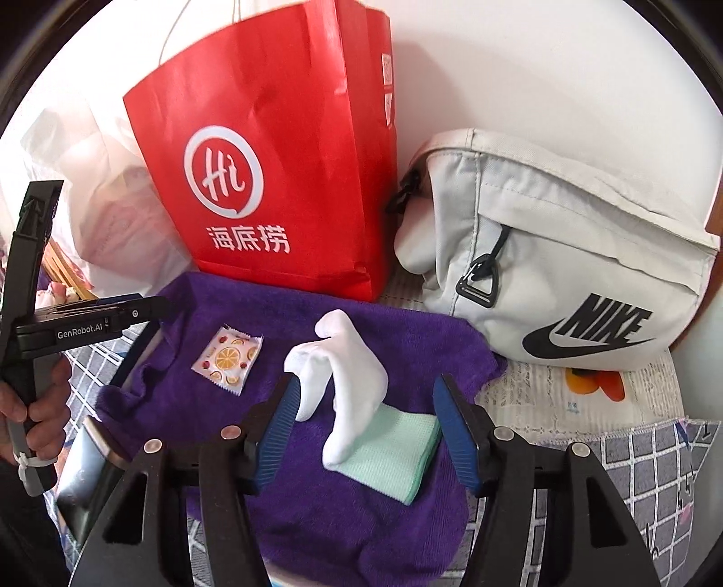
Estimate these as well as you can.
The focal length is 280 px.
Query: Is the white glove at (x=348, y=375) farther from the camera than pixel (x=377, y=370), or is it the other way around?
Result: pixel (x=377, y=370)
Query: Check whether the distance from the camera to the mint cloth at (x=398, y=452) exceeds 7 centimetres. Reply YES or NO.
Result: YES
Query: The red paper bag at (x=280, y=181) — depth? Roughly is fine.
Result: approximately 18 centimetres
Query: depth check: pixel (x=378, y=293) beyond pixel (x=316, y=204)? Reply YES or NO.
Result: YES
